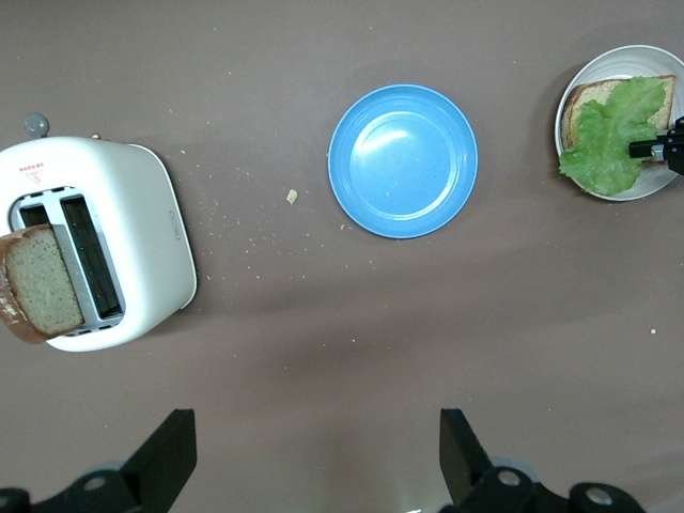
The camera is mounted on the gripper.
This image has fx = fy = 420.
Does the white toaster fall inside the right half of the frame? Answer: no
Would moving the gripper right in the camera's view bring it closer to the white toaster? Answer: no
